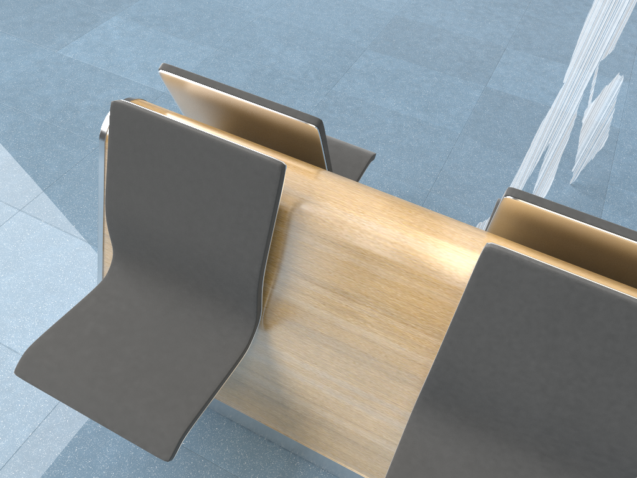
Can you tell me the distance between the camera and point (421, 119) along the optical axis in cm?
288

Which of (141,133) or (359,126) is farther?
(359,126)

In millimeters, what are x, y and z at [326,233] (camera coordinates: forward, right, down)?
(1349, 21, -14)

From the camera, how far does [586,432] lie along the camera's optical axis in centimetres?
120

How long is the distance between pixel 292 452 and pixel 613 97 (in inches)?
72.5

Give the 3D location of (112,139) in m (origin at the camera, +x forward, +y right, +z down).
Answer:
(1.42, -0.53, -0.26)

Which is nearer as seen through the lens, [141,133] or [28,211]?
[141,133]

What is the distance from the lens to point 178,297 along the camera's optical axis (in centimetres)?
159

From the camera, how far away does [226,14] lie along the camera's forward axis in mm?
3480

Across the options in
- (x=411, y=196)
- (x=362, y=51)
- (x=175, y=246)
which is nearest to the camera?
(x=175, y=246)

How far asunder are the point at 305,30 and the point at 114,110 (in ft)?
7.49

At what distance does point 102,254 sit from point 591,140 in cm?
204

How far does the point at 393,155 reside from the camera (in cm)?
268

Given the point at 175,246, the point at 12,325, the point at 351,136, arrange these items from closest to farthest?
1. the point at 175,246
2. the point at 12,325
3. the point at 351,136

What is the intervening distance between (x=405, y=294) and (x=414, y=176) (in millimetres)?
1356

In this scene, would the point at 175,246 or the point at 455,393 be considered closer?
the point at 455,393

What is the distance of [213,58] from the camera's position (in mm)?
3138

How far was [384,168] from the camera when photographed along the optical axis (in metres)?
2.61

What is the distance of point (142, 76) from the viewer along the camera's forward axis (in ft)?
9.79

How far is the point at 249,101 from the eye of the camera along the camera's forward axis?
1.42m

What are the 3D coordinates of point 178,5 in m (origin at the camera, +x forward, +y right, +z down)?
(3.52, -0.89, -1.49)

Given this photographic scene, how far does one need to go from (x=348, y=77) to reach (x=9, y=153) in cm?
176

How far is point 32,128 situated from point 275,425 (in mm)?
1913
